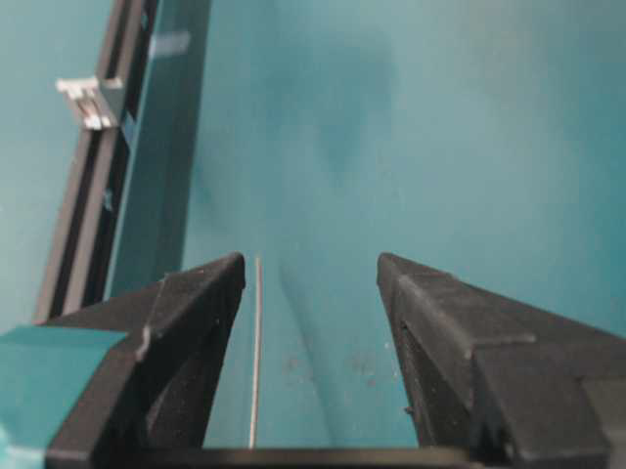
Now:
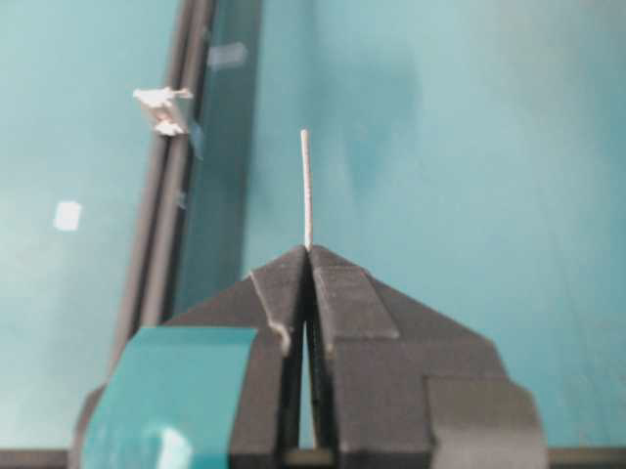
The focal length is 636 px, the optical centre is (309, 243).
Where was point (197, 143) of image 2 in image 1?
[128, 137]
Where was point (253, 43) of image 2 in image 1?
[201, 28]
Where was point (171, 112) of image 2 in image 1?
[98, 104]
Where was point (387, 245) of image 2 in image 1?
[338, 248]
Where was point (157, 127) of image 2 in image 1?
[84, 120]
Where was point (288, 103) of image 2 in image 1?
[233, 93]
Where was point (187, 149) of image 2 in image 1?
[115, 144]
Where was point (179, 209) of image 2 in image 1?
[104, 209]
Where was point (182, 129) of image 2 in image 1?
[110, 122]
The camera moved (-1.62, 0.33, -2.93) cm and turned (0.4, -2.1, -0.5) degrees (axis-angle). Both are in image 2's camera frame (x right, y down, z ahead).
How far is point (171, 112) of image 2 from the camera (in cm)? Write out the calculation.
In image 1: (98, 104)
Lens distortion: small
Corrected for the turn = (98, 104) rotated by (-0.4, 2.1, 0.5) degrees = (125, 108)
Disparity in x = 125 - 171 = -46 px
Pixels from centre = 125 - 309 = -184 px
Depth = (focal length · move right - pixels from centre · move ahead) / disparity = (636 · (-1.62) - (-184) · (-2.93)) / (-46) = (-1030.32 - 539.12) / (-46) = -1569.44 / (-46) = 34.1 cm
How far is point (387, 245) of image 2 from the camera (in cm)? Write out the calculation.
In image 1: (338, 248)
Lens distortion: small
Corrected for the turn = (338, 248) rotated by (-0.4, 2.1, 0.5) degrees = (361, 253)
Disparity in x = 361 - 387 = -26 px
Pixels from centre = 361 - 309 = 52 px
Depth = (focal length · move right - pixels from centre · move ahead) / disparity = (636 · (-1.62) - 52 · (-2.93)) / (-26) = (-1030.32 - (-152.36)) / (-26) = -877.96 / (-26) = 33.8 cm
